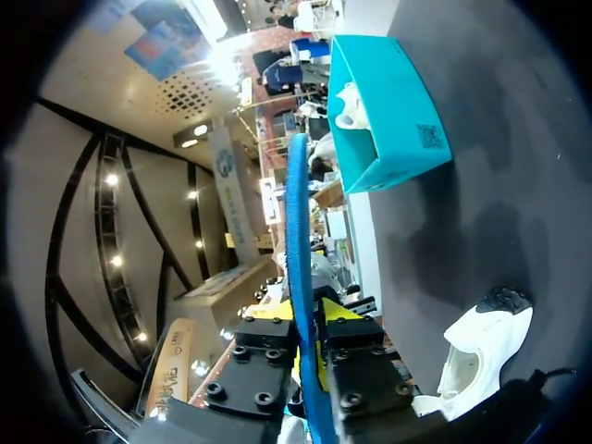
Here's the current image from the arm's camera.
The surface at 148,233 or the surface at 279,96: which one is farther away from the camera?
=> surface at 279,96
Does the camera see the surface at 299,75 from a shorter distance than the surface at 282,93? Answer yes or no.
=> Yes.
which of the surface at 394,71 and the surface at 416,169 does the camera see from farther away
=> surface at 416,169
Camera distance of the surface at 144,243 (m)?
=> 3.65
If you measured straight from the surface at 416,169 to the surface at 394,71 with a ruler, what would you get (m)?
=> 0.19
